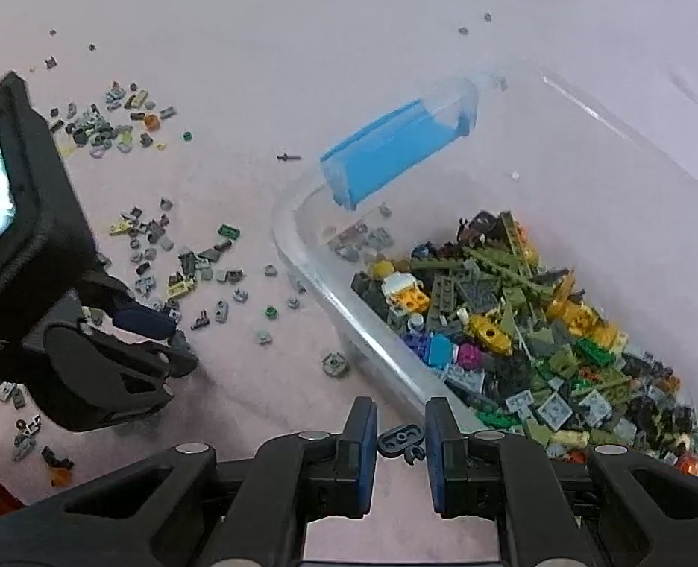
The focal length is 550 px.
Q: Camera-wise, the spot at pixel x=438, y=305 or the spot at pixel x=113, y=71, which is closer? Reply in plain English.
A: Looks like the spot at pixel x=438, y=305.
Q: So how far away from us is the spot at pixel x=300, y=251 in this picture, in m? Reply in plain English.
A: The camera is 0.253 meters from the spot at pixel x=300, y=251.
Q: What's the distance to the spot at pixel x=294, y=517 from the camera position, in m? Reply in plain English.
A: It's 0.073 meters away.
Q: Calculate the distance from the spot at pixel x=268, y=297 to the spot at pixel x=300, y=251. In m, please. Reply in plain English.
A: It comes to 0.150 meters.
Q: Answer this for the image: the spot at pixel x=188, y=471 closer to the camera than the spot at pixel x=268, y=297? (Y/N)
A: Y.
